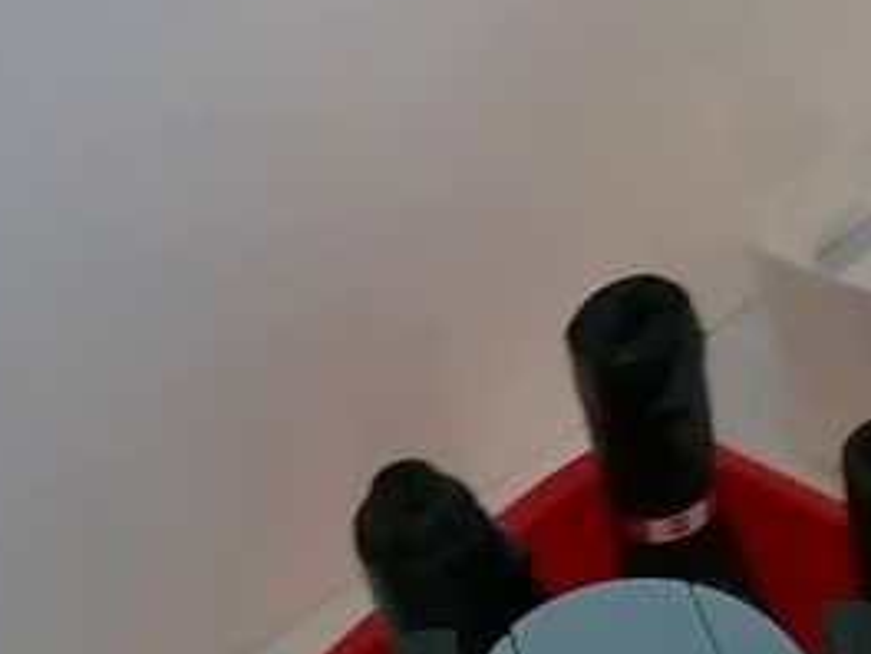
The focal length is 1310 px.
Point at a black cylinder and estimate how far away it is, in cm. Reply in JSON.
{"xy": [447, 566], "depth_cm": 35.4}
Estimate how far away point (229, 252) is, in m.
0.49
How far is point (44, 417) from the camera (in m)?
0.45
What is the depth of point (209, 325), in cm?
48.9
